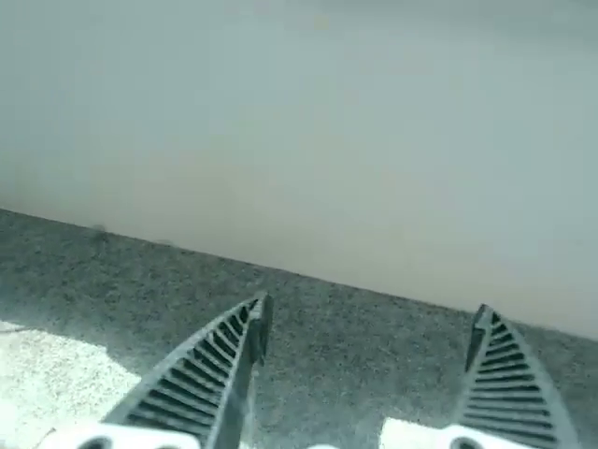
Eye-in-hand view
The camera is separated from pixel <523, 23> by 22cm.
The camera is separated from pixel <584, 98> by 24cm.
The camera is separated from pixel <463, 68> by 24cm.
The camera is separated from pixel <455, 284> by 34cm.
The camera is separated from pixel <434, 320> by 34cm.
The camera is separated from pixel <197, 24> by 26cm.
